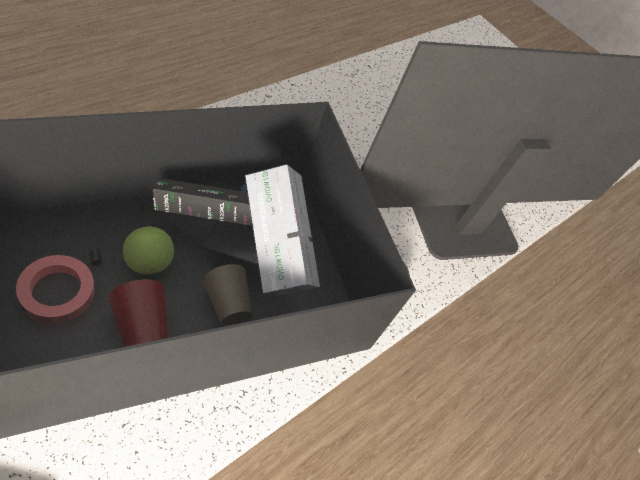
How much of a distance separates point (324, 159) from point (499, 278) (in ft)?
4.842

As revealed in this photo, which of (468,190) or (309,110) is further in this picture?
(468,190)

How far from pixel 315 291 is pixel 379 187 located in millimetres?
227

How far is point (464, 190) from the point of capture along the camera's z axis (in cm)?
112.5

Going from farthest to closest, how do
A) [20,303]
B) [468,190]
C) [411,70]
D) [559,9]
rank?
[559,9], [468,190], [20,303], [411,70]

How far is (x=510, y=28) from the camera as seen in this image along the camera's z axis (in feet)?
11.366

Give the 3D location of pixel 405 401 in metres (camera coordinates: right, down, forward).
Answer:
(0.289, 0.546, 1.922)

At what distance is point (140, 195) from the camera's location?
108.0cm

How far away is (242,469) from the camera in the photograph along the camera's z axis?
1.675 meters

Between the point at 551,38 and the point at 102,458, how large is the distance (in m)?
3.574

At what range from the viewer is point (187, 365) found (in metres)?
0.801

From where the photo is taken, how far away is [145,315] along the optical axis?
0.869m

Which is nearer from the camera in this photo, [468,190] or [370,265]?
[370,265]

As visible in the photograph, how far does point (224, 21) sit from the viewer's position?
9.274 ft

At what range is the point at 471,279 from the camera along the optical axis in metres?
1.172

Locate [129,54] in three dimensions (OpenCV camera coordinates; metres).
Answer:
(-0.849, -0.827, 2.532)

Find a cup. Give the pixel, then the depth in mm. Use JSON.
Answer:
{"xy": [229, 293], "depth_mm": 939}

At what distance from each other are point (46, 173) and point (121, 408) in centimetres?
41.0
